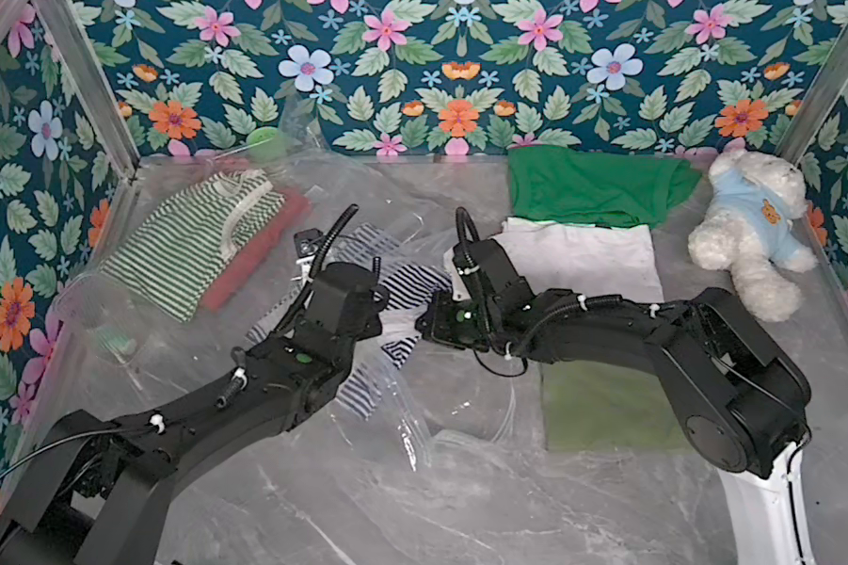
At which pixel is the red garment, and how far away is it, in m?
(264, 236), 1.062 m
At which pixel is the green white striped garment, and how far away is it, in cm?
(171, 257), 103.9 cm
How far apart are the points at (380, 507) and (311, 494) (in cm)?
9.0
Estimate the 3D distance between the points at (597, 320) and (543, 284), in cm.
38.9
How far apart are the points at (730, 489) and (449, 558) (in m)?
0.370
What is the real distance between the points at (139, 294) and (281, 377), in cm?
51.7
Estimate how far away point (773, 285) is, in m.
0.974
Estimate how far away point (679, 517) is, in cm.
84.6
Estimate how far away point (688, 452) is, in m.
0.584
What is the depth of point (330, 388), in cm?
67.7
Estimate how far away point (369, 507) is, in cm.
85.5
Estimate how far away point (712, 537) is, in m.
0.832
